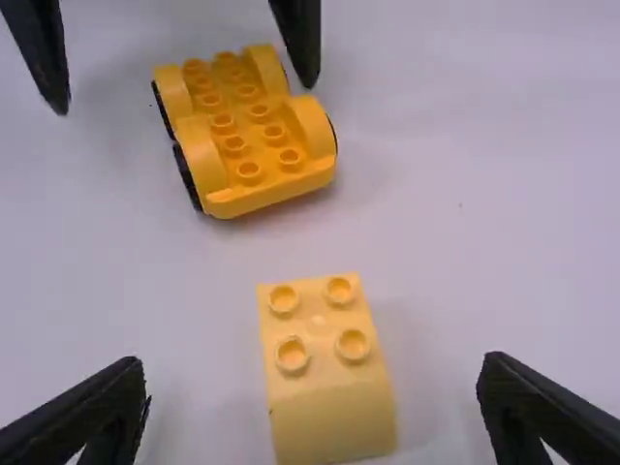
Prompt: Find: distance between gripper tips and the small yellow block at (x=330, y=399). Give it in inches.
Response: 0.3 inches from the fingertips.

